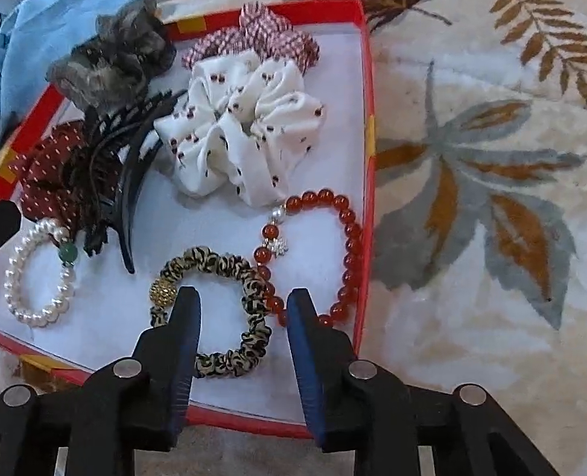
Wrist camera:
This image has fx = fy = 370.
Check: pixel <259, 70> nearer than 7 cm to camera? no
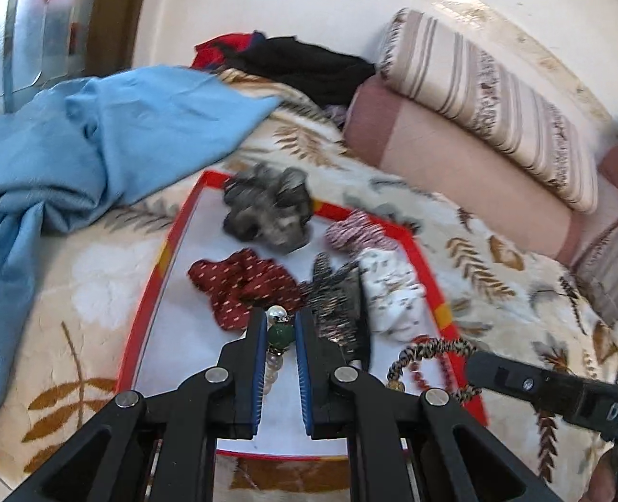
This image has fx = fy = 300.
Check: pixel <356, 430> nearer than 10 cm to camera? yes
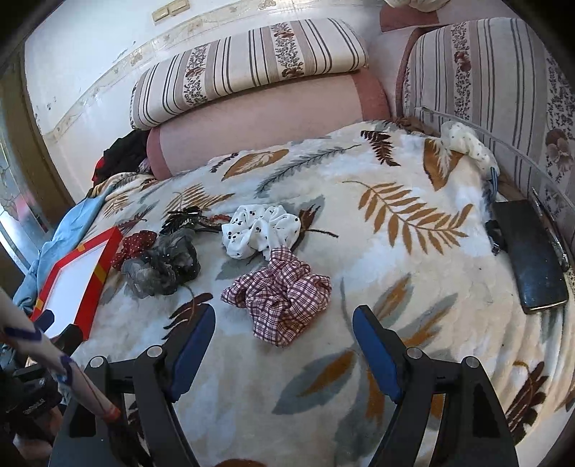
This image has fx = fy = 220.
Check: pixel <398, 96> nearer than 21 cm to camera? no
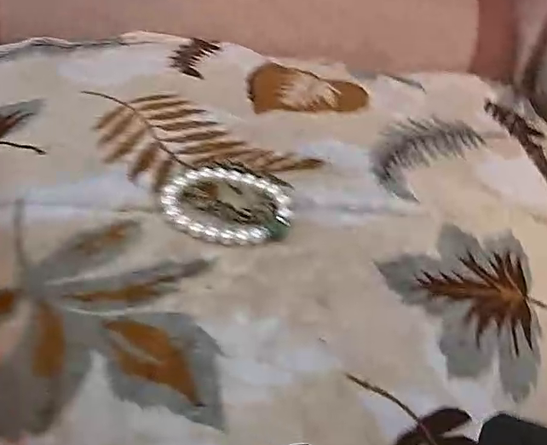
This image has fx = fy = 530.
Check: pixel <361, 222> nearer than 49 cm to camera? yes
